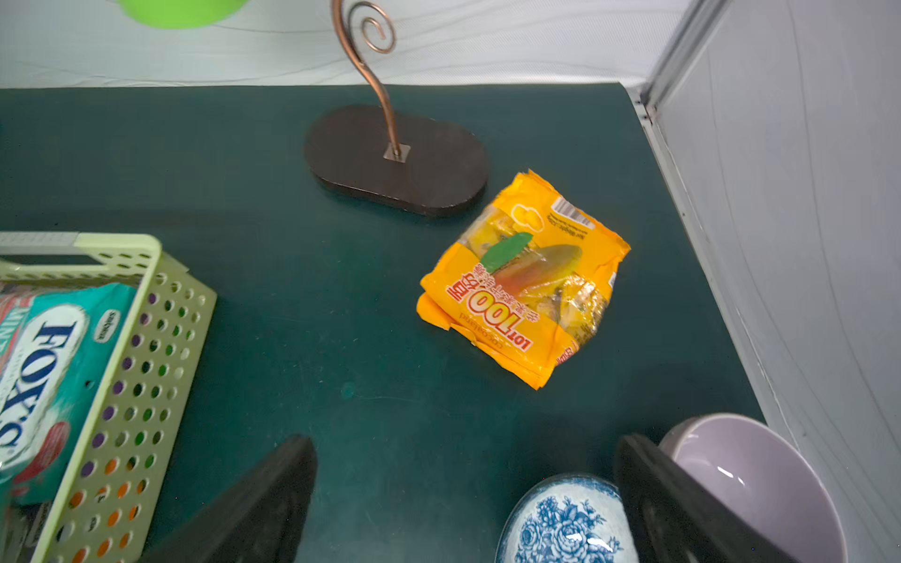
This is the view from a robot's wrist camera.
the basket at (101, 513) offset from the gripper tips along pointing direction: 5.4 cm
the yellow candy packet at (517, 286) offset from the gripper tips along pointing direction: 18.7 cm
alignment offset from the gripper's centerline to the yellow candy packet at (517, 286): 4.8 cm right; 4.8 cm down
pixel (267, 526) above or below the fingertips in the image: below
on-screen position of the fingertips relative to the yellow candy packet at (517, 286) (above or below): below
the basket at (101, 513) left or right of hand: left
